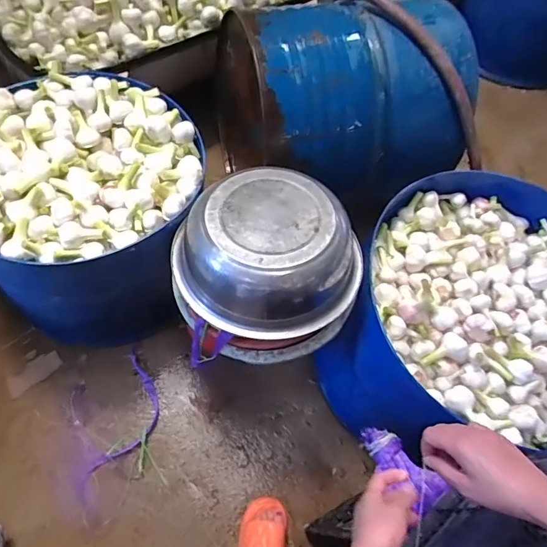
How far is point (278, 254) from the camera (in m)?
0.792
